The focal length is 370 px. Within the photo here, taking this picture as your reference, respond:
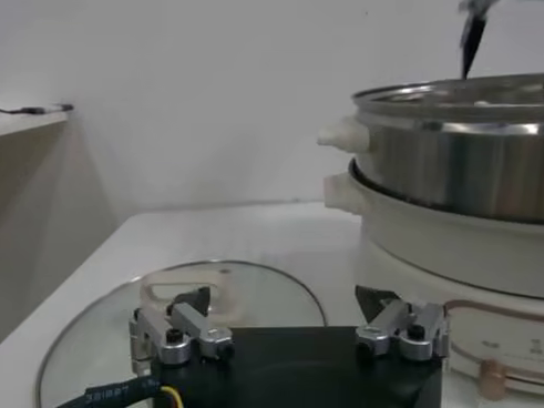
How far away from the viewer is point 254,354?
0.154m

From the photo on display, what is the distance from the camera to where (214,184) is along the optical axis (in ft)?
2.336

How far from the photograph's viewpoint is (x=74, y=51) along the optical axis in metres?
0.632

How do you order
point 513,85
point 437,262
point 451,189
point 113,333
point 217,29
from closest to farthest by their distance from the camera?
point 451,189, point 437,262, point 113,333, point 513,85, point 217,29

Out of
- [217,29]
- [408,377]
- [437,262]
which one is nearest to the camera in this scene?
[408,377]

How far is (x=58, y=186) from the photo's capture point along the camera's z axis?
716 mm

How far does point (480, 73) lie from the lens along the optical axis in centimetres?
62.8

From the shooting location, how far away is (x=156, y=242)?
595mm

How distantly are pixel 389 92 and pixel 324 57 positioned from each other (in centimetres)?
24.5

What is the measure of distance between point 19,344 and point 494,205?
1.529 feet

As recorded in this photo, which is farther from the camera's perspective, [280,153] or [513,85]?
[280,153]

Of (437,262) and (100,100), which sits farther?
(100,100)

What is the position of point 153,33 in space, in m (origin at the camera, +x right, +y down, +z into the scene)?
(-0.204, -0.292, 0.620)

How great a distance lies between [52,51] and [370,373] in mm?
732

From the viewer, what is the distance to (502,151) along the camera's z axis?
225 millimetres

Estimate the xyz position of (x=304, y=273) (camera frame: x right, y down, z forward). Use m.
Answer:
(0.041, 0.090, 0.474)

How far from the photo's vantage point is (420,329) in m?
0.157

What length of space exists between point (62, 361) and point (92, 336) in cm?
3.8

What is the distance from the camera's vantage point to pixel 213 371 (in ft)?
0.468

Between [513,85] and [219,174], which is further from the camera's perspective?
[219,174]

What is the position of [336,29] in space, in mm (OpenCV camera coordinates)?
(107, -292, 612)

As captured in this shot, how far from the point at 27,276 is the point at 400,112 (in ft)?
2.803

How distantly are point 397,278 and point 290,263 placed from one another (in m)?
0.198
